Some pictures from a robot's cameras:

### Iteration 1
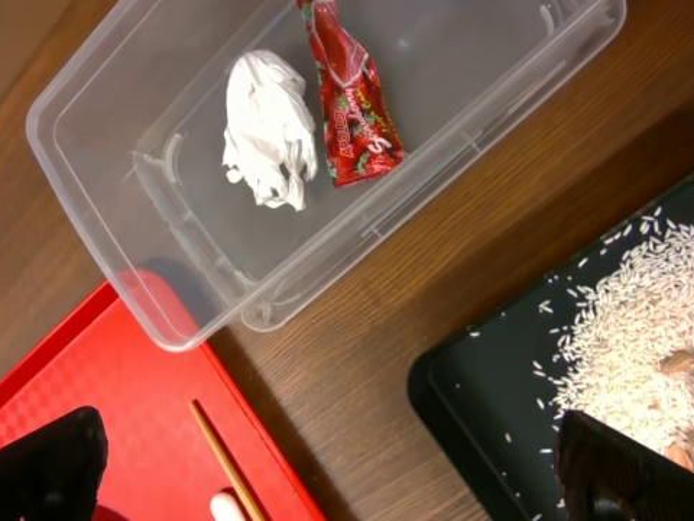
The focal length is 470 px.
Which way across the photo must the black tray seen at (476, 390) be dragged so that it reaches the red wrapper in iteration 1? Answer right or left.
left


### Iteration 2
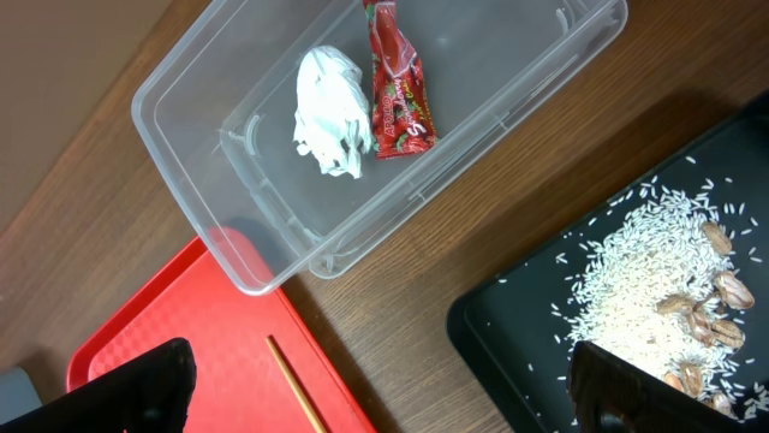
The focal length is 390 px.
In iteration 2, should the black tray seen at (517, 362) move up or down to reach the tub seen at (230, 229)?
up

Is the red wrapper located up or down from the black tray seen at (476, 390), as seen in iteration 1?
up

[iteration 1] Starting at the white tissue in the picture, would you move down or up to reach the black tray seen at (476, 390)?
down

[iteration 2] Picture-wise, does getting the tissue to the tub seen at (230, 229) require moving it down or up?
down

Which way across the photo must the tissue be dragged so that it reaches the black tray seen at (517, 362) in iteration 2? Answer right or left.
right

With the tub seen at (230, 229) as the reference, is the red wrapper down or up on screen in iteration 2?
up

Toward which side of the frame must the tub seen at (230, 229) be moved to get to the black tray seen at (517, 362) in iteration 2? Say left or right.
right

